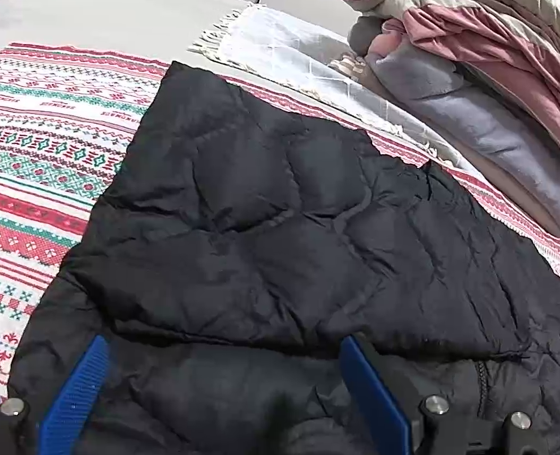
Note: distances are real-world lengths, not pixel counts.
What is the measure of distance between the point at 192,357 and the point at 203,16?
71.8 centimetres

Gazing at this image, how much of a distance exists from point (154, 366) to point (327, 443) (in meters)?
0.08

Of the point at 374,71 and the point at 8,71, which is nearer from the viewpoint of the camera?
the point at 8,71

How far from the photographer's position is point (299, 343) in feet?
0.49

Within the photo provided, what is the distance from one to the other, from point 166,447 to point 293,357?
7.1 cm

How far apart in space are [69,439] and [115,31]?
1.749 ft

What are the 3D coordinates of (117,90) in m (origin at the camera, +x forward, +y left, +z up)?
(0.295, 0.158, 0.143)

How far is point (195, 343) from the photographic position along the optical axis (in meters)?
0.14

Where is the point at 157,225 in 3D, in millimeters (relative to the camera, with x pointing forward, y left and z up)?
(165, 62, 2)

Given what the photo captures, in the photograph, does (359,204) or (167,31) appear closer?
(359,204)

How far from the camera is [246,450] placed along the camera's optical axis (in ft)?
0.37

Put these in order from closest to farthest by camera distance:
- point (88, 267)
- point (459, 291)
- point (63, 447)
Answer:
point (63, 447) < point (88, 267) < point (459, 291)

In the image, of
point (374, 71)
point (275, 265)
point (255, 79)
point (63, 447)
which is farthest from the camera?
point (374, 71)

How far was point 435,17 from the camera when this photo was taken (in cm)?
44.9

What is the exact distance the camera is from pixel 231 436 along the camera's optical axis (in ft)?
0.38

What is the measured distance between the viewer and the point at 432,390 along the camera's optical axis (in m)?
0.17

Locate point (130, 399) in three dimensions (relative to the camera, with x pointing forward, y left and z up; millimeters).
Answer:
(114, 58, -69)

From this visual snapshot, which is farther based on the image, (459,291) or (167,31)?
(167,31)

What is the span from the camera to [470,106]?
0.53 metres

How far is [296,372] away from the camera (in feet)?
0.47

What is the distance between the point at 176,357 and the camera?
5.07 inches

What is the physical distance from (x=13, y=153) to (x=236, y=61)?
34.1 centimetres
